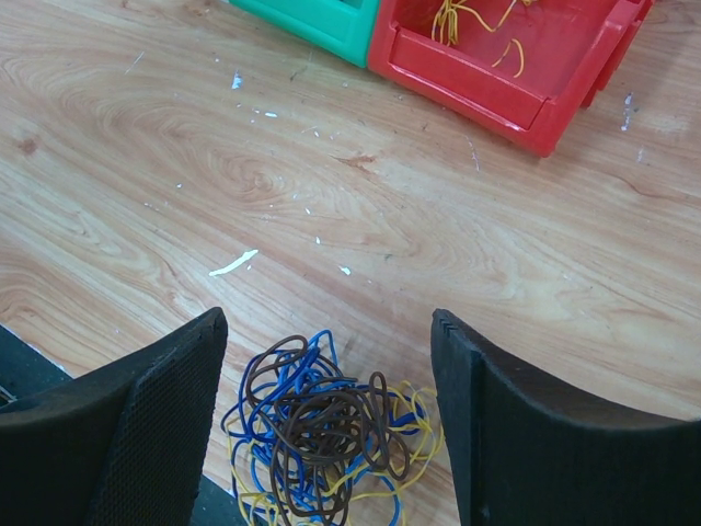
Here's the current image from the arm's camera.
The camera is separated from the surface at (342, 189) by 293mm.
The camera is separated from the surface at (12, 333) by 311mm.
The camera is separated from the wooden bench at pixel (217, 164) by 317mm.
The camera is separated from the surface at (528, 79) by 284mm.
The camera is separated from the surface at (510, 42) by 292mm.
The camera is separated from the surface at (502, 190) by 271mm.
